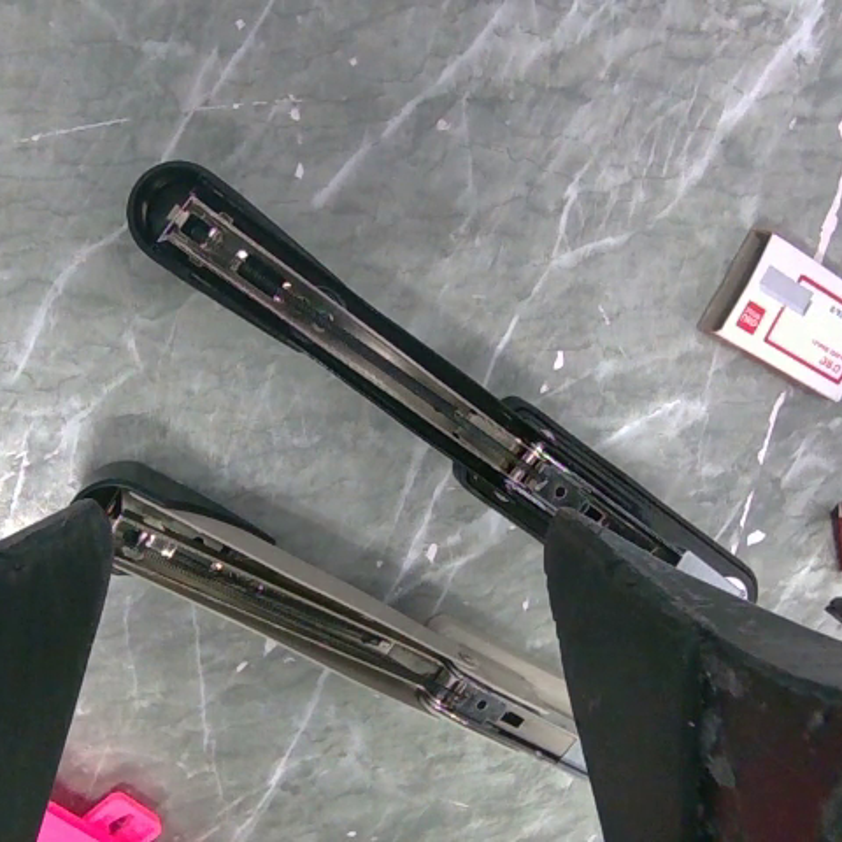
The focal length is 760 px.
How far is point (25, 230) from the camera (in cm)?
21.2
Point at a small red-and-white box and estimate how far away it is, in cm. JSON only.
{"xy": [788, 311], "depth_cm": 27.1}
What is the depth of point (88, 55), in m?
0.202
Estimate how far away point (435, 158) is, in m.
0.234
